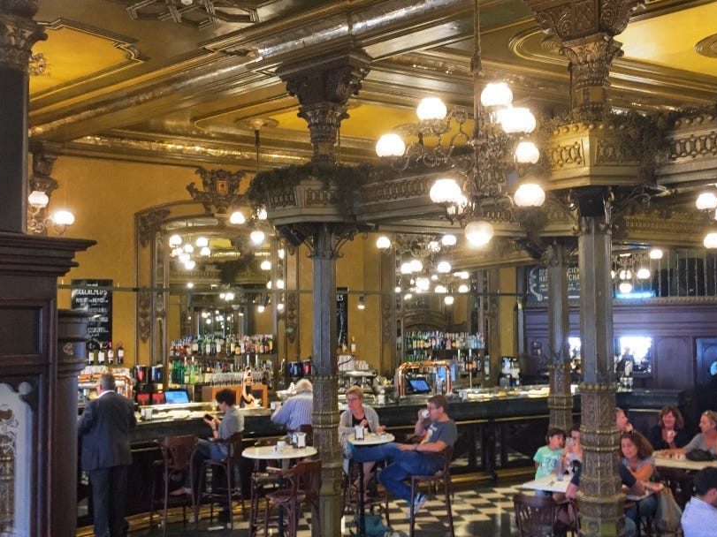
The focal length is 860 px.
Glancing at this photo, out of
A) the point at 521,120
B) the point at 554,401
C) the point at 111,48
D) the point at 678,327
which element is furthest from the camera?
the point at 678,327

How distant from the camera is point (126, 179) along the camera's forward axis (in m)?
13.4

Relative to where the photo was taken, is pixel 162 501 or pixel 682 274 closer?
pixel 162 501

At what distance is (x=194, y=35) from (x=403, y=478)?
4734 mm

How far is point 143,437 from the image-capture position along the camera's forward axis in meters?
9.10

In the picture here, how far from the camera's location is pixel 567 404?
1027 cm

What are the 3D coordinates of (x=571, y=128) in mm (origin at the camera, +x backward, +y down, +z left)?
(-5717, -944, -1435)

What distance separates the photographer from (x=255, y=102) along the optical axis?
10.9 m

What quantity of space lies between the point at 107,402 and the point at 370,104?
4956 mm

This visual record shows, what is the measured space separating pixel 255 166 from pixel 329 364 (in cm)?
728

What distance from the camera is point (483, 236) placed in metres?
5.80

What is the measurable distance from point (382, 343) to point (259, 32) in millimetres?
8963

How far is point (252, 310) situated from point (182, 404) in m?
6.13

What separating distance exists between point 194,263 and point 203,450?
27.6 ft

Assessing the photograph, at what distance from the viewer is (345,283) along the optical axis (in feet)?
51.5

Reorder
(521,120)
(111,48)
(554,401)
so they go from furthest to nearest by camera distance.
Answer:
(554,401)
(111,48)
(521,120)

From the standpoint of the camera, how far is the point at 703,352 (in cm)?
1507

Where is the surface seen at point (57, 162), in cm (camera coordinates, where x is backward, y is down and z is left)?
(-1282, -156, 443)

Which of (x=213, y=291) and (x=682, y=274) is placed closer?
(x=213, y=291)

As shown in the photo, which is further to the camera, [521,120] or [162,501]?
[162,501]

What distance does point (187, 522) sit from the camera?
9.31 m

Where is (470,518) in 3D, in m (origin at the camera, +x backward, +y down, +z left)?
(-9.22, 2.71, -1.21)

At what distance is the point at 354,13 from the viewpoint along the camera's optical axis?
23.5ft
